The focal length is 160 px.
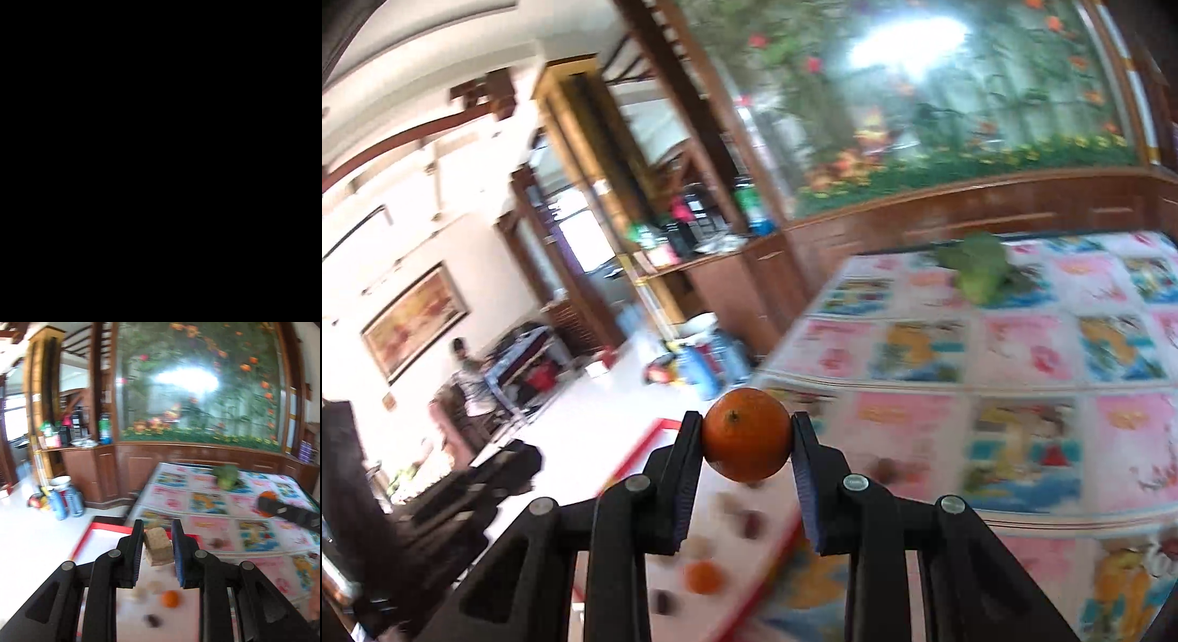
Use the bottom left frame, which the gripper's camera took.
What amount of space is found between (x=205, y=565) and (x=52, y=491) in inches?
67.15

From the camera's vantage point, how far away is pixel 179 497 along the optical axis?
53.2 centimetres

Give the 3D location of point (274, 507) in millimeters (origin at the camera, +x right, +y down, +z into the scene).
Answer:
(118, 25, 128)

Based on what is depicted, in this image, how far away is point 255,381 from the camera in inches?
41.87

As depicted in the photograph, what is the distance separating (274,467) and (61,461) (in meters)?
2.598

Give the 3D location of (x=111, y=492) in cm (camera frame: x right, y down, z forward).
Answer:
(-53.4, 11.4, 163.8)

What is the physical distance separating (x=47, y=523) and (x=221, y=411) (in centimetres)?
216.6

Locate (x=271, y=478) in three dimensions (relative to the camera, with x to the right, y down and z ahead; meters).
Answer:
(0.570, -0.020, 0.647)

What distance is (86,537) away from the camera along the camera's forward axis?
31.8 centimetres

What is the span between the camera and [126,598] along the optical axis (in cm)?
19.7

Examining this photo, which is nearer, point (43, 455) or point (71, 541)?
point (71, 541)

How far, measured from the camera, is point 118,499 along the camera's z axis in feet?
5.600

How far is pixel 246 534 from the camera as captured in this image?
14.13 inches

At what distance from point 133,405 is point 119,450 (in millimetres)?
469

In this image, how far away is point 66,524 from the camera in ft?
4.567

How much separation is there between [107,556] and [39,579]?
4.457ft

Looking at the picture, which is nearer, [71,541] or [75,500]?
[71,541]

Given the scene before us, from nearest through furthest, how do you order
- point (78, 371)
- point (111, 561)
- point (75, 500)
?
1. point (111, 561)
2. point (75, 500)
3. point (78, 371)

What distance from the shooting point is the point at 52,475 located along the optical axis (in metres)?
1.671

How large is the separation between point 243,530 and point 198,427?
1.202 m

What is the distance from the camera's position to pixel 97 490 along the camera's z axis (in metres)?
1.545

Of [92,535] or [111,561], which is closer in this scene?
[111,561]

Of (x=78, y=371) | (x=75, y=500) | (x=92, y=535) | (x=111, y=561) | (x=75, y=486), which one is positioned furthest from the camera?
(x=78, y=371)
